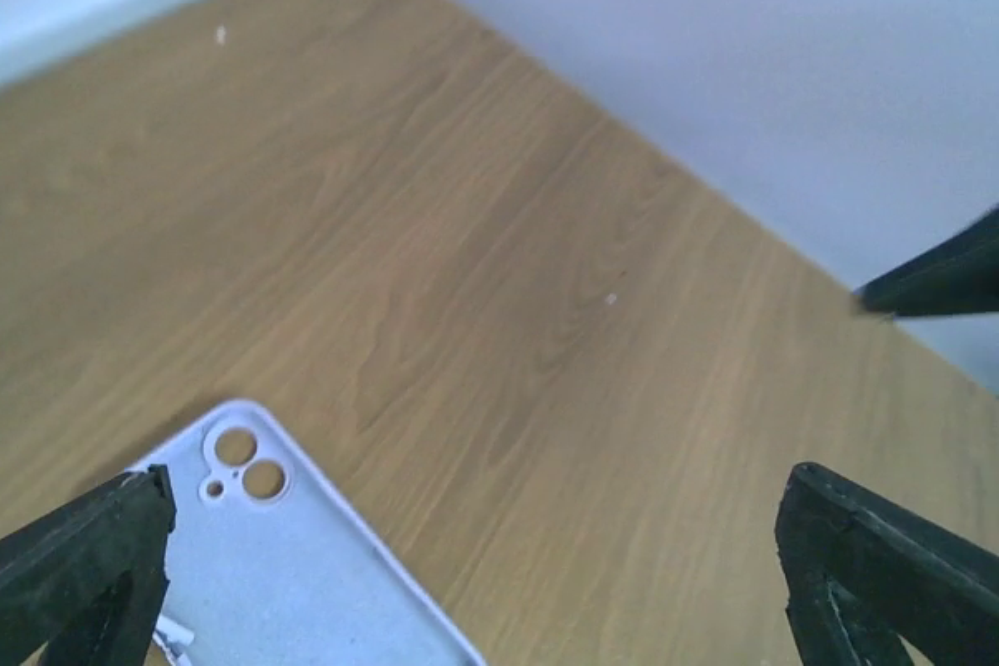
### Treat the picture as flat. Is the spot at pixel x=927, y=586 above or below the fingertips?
In the picture, the spot at pixel x=927, y=586 is below the fingertips.

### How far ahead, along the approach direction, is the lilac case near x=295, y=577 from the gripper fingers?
The lilac case near x=295, y=577: 10.0 cm.

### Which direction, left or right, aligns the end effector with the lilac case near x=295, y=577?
Going by the photo, left.

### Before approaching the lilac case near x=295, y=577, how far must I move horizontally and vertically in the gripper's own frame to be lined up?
Go 6.5 cm to the left and 13.6 cm down.

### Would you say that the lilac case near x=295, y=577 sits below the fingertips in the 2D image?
Yes.

